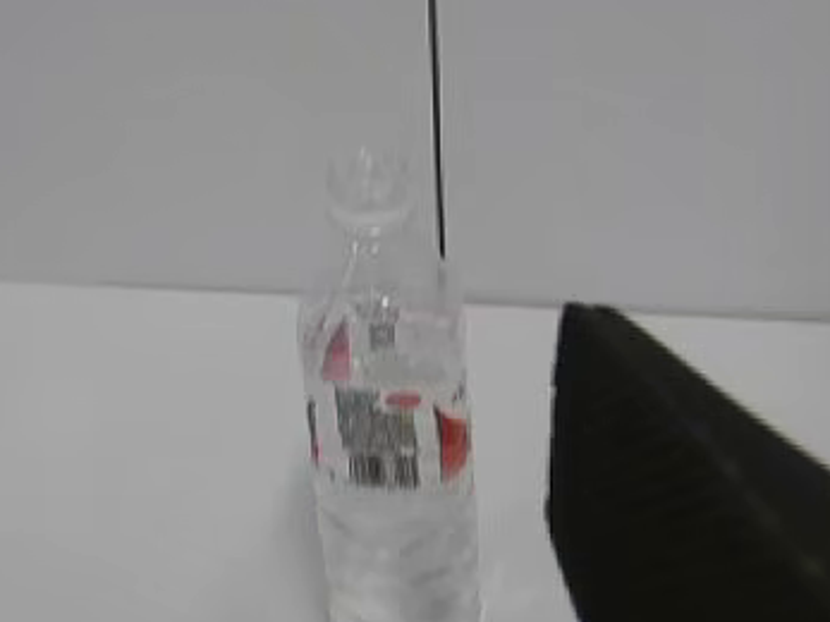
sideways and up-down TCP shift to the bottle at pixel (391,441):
Right 5.3 centimetres, then down 17.4 centimetres
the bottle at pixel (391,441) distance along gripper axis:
20.9 centimetres
